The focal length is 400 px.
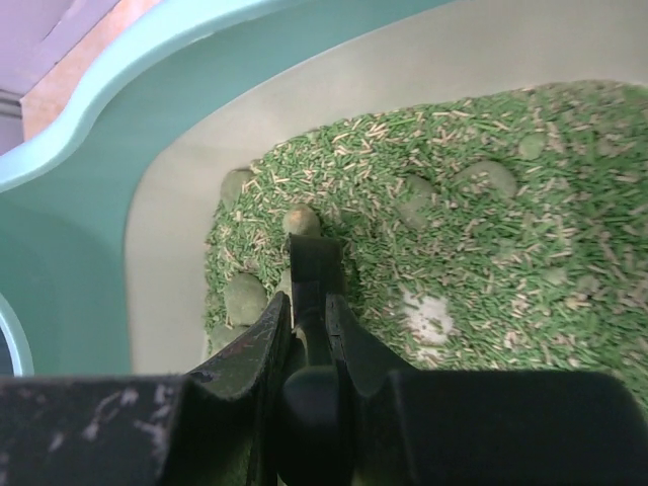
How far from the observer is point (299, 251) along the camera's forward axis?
18.2 cm

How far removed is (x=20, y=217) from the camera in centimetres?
17.3

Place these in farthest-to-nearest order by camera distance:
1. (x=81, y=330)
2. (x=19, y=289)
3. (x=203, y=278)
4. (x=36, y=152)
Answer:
(x=203, y=278), (x=81, y=330), (x=19, y=289), (x=36, y=152)

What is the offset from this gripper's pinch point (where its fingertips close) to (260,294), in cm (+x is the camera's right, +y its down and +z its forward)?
(-3.7, 1.1, 11.0)

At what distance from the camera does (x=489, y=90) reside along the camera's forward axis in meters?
0.179

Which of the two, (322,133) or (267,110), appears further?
(322,133)

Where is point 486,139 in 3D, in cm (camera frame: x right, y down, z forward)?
(7.7, -5.0, 18.6)

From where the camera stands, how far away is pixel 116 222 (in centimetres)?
23.4

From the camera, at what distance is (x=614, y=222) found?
161 millimetres

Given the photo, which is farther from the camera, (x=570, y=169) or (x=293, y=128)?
(x=293, y=128)

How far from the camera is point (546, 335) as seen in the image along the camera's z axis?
176mm

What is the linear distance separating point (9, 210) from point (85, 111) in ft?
0.250

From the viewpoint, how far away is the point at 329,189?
222mm

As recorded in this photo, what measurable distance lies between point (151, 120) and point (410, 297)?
0.506 ft

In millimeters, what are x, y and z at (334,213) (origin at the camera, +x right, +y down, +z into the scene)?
(6, -19, 225)

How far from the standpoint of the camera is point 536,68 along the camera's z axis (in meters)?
0.161

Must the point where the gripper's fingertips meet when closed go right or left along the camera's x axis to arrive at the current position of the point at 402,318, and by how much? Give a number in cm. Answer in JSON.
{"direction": "right", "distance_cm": 4.8}

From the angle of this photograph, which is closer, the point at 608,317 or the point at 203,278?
the point at 608,317

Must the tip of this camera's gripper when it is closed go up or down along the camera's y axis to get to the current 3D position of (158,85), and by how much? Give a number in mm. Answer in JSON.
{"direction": "up", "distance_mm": 74}

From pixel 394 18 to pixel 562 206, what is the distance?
10.8 cm

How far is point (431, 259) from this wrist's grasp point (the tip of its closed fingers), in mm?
84

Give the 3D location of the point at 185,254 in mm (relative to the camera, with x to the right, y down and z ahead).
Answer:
(-95, 6, 273)

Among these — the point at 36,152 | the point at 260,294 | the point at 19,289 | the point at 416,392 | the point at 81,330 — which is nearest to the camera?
the point at 416,392

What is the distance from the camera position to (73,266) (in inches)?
8.26

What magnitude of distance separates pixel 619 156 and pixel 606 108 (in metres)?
0.020

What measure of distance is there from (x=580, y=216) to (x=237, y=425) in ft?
0.564

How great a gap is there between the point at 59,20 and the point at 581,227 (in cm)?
60.3
